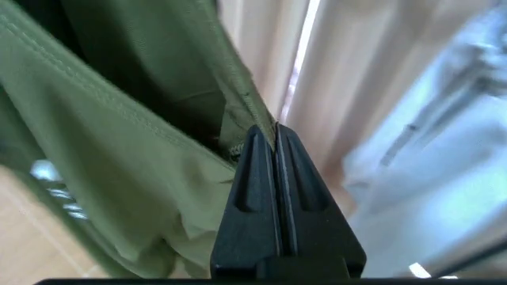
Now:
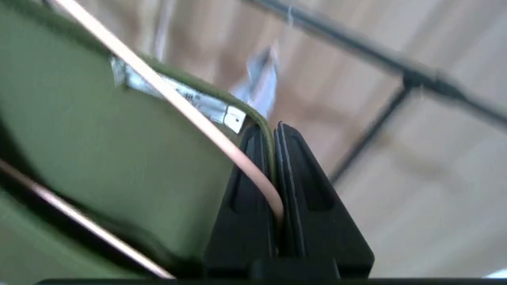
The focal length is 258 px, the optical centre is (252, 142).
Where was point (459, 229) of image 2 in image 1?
out of view
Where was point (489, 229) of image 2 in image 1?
out of view
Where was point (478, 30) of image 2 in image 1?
out of view
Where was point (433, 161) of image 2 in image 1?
out of view
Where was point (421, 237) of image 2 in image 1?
out of view
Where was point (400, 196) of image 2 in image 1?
out of view
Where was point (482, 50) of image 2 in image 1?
out of view
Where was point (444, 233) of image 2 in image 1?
out of view
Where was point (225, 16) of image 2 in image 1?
out of view
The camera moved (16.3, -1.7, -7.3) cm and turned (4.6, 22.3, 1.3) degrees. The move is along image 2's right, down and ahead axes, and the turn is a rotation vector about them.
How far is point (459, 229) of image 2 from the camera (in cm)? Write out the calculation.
Match in image 1: out of view, so can't triangulate
Depth ≈ 79.8 cm
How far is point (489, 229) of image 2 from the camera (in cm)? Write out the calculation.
Match in image 1: out of view, so can't triangulate
Depth ≈ 75.4 cm
